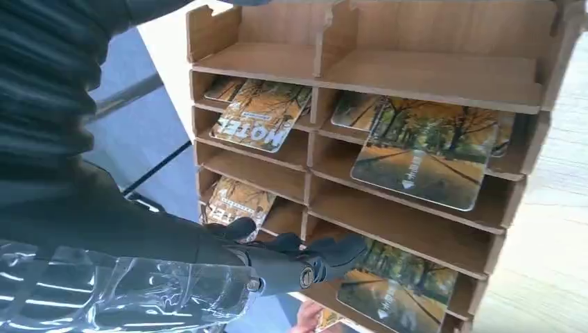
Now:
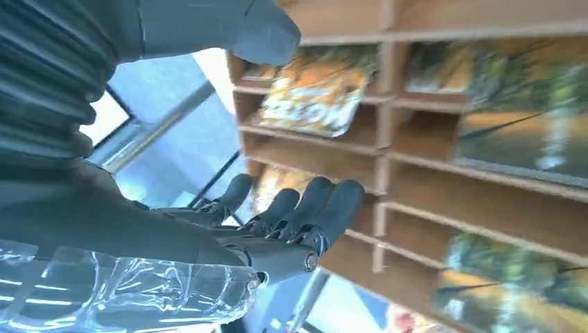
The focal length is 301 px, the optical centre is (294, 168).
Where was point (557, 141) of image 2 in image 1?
[415, 170]
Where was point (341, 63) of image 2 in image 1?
[283, 97]
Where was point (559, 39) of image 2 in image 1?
[425, 103]
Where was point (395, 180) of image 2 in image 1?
[317, 194]
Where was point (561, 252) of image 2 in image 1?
[422, 252]
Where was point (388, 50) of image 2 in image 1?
[315, 93]
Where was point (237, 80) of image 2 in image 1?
[198, 98]
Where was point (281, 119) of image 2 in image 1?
[231, 135]
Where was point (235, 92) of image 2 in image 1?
[194, 107]
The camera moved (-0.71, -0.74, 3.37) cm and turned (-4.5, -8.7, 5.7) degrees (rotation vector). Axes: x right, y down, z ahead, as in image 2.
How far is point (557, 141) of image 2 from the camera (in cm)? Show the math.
In image 1: (415, 170)
Lens distortion: small
Corrected for the turn = (415, 170) rotated by (4.5, 8.7, -5.7) degrees = (471, 130)
Disparity in x = 471 - 557 = -86 px
Pixels from centre = 471 - 294 = 177 px
Depth = (focal length * move right - pixels from centre * move ahead) / disparity = (301 * (-0.71) - 177 * 3.37) / (-86) = (-213.71 - 596.49) / (-86) = -810.2 / (-86) = 9.4 cm
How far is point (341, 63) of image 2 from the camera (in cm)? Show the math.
In image 1: (283, 97)
Lens distortion: small
Corrected for the turn = (283, 97) rotated by (4.5, 8.7, -5.7) degrees = (321, 70)
Disparity in x = 321 - 341 = -20 px
Pixels from centre = 321 - 294 = 27 px
Depth = (focal length * move right - pixels from centre * move ahead) / disparity = (301 * (-0.71) - 27 * 3.37) / (-20) = (-213.71 - 90.99) / (-20) = -304.7 / (-20) = 15.2 cm
